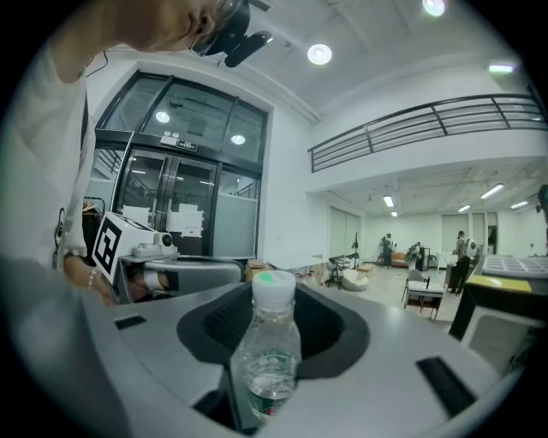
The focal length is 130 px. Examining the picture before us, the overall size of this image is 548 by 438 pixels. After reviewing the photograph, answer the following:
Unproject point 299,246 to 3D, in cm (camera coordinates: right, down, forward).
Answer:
(57.6, 67.1, 315.6)

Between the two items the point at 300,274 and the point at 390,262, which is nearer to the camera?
the point at 300,274

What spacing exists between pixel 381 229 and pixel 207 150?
25.609 feet

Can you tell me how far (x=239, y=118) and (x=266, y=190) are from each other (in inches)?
78.44

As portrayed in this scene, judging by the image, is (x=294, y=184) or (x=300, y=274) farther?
(x=294, y=184)

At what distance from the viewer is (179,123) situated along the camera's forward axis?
5.859ft

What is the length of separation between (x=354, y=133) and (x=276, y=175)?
7.121 ft

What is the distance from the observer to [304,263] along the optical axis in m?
2.27

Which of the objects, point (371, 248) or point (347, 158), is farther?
point (371, 248)

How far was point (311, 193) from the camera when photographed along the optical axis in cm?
347.0

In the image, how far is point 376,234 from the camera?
226.75 inches

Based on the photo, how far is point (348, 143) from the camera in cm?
255.9

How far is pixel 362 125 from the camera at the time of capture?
2222mm

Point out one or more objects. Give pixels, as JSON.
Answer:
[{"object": "clear bottle", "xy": [270, 360]}]

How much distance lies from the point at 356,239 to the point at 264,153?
4808 mm

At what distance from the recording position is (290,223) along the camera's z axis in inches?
117.97

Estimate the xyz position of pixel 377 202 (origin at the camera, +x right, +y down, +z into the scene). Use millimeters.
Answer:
(3846, -680, 4153)

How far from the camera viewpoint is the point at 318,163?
321.6cm
